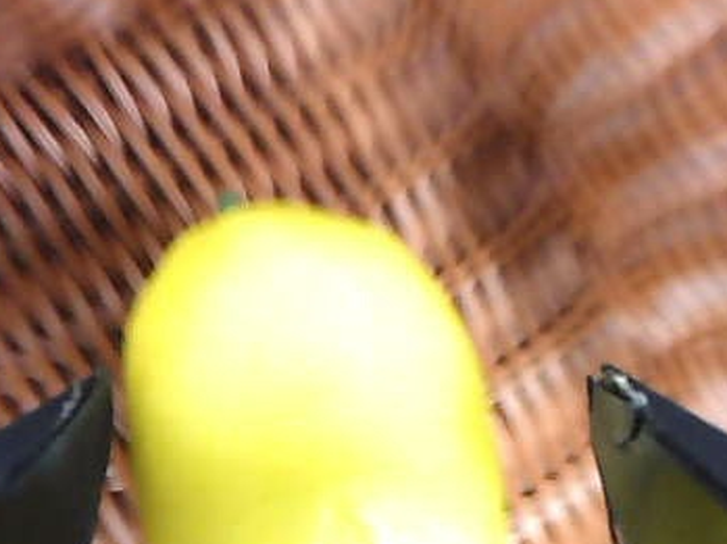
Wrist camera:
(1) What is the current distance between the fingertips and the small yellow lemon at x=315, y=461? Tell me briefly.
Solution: The small yellow lemon at x=315, y=461 is located 1.3 centimetres from the end effector's fingertips.
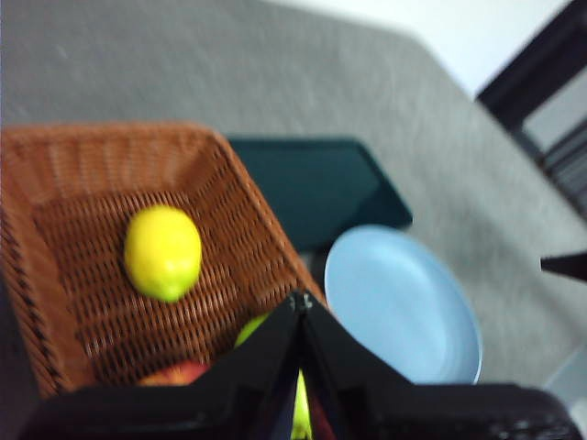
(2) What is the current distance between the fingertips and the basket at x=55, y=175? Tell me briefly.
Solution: The basket at x=55, y=175 is located 28.2 centimetres from the end effector's fingertips.
